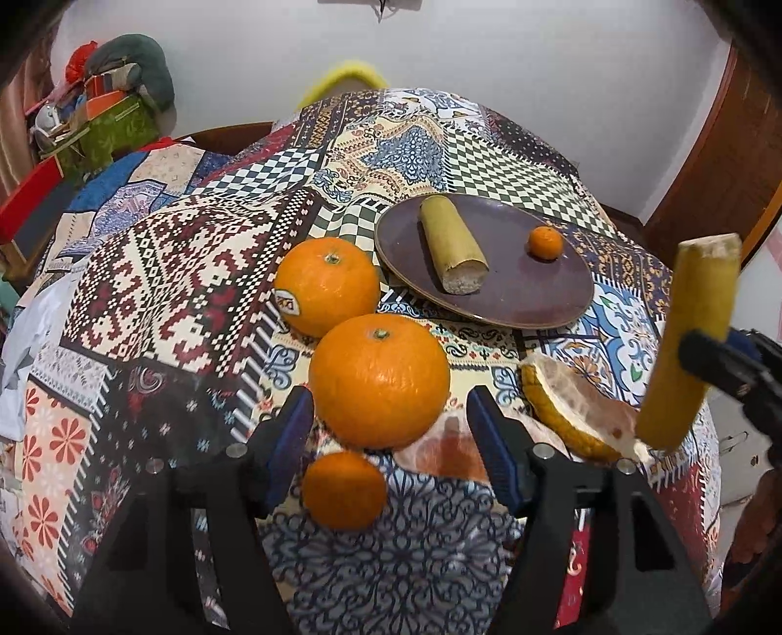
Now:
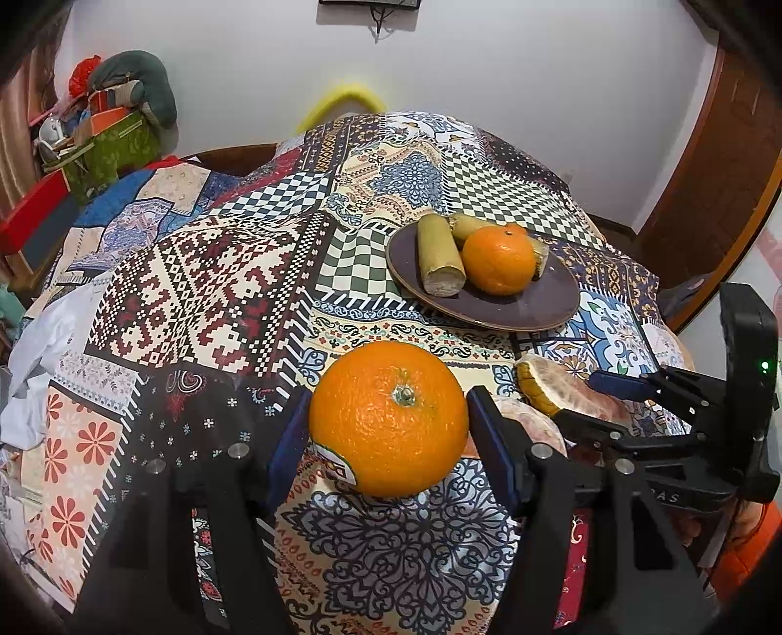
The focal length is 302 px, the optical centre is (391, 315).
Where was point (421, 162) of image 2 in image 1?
[420, 137]
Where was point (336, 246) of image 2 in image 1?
[319, 226]
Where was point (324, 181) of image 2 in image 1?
[314, 157]
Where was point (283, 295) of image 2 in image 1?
[253, 283]
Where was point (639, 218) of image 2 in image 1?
[646, 207]
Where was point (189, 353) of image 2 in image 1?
[150, 348]
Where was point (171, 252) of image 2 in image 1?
[146, 235]
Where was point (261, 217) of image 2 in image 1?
[244, 195]
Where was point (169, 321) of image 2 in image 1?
[139, 310]
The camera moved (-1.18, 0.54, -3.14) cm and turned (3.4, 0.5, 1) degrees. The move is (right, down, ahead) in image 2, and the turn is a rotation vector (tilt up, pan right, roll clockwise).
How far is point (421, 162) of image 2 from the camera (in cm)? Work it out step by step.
In image 1: (420, 137)
Lens distortion: too large to triangulate
Depth ~ 39.1 cm
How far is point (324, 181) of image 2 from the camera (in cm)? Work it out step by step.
In image 1: (314, 157)
Lens distortion: too large to triangulate
Depth ~ 36.6 cm
